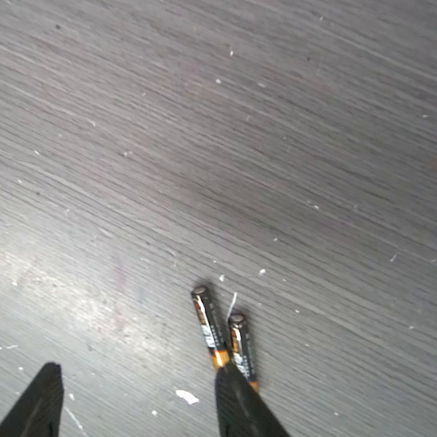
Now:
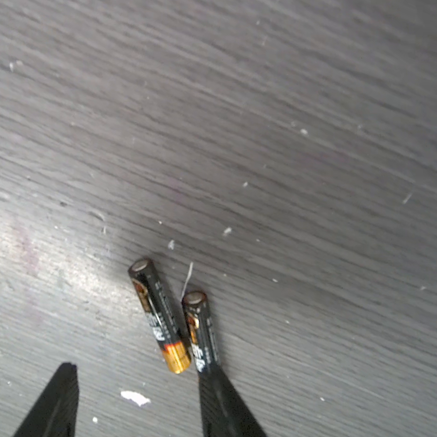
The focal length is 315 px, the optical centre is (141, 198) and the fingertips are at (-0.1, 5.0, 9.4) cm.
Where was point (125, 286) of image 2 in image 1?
[186, 306]
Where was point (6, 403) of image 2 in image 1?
[88, 391]
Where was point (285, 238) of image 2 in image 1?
[304, 280]
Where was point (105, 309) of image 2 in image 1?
[170, 322]
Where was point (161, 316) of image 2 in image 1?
[212, 328]
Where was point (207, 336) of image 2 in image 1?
[246, 347]
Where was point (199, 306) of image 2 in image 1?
[241, 323]
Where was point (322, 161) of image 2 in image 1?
[330, 228]
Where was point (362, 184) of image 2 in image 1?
[359, 246]
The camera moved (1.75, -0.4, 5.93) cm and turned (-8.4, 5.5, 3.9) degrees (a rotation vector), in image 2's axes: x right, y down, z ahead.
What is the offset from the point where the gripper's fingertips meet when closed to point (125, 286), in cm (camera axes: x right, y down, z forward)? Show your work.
Same point in image 1: (186, 306)
Lens distortion: small
Corrected for the turn = (186, 306) rotated by (8.4, -5.5, -3.9) degrees = (160, 254)
Disparity in x = 160 − 125 = 35 px
Pixels from centre = 160 − 141 = 19 px
Depth = (focal length × move right − pixels from centre × move ahead) ÷ disparity = (315 × 1.75 − 19 × 5.93) ÷ 35 = (551.25 − 112.67) ÷ 35 = 438.58 ÷ 35 = 12.5 cm
Right of the camera ≈ -0.6 cm
Down from the camera ≈ 3.2 cm
Offset = (right, down, depth) − fingertips = (-0.6, 3.2, 12.5) − (-0.1, 5.0, 9.4) = (-0.5, -1.8, 3.1) cm
Between the fingers? no
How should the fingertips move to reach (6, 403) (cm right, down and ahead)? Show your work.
Same point in image 1: (88, 391)
Lens distortion: small
Corrected for the turn = (88, 391) rotated by (8.4, -5.5, -3.9) degrees = (73, 339)
Disparity in x = 73 − 6 = 67 px
Pixels from centre = 73 − 141 = -68 px
Depth = (focal length × move right − pixels from centre × move ahead) ÷ disparity = (315 × 1.75 − (-68) × 5.93) ÷ 67 = (551.25 − (-403.24)) ÷ 67 = 954.49 ÷ 67 = 14.2 cm
Right of the camera ≈ -6.0 cm
Down from the camera ≈ 8.6 cm
Offset = (right, down, depth) − fingertips = (-6.0, 8.6, 14.2) − (-0.1, 5.0, 9.4) = (-5.9, 3.6, 4.8) cm
Between the fingers? no
